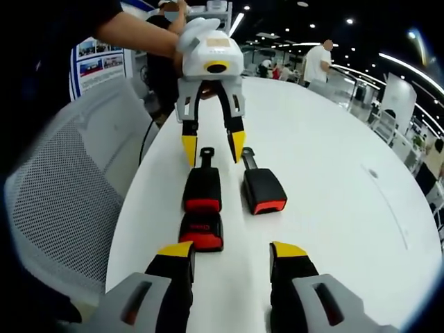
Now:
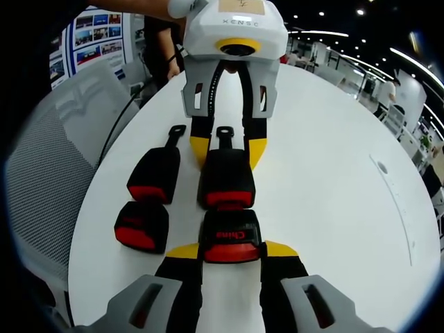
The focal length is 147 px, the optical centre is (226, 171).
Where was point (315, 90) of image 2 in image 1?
[311, 108]
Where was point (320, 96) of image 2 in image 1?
[315, 113]
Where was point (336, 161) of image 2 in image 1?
[333, 172]
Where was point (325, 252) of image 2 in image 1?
[331, 237]
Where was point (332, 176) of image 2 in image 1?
[331, 184]
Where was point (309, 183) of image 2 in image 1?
[314, 190]
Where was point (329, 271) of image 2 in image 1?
[337, 251]
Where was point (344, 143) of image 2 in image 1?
[339, 156]
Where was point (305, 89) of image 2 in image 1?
[302, 107]
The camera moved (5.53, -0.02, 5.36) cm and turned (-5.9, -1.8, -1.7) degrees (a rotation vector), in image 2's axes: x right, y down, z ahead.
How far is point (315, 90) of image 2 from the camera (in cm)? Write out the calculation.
Same point in image 1: (311, 108)
Lens distortion: too large to triangulate
Depth ≈ 51.6 cm
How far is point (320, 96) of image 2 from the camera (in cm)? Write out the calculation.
Same point in image 1: (315, 113)
Lens distortion: too large to triangulate
Depth ≈ 46.4 cm
